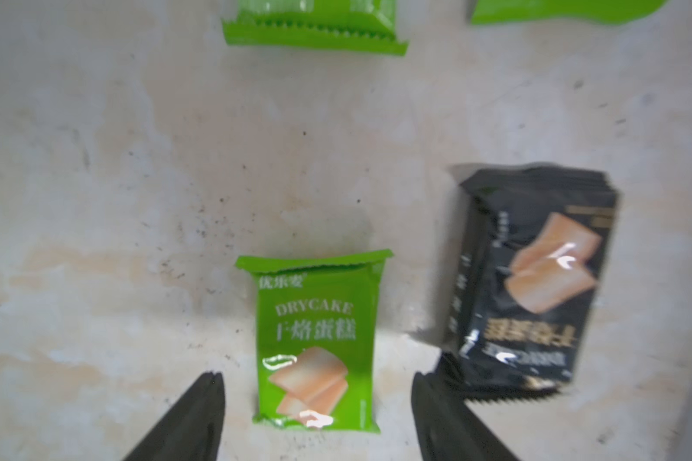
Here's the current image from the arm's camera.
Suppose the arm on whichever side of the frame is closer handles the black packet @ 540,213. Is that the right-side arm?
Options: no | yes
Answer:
yes
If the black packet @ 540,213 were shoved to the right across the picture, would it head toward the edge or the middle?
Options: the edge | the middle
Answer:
the edge
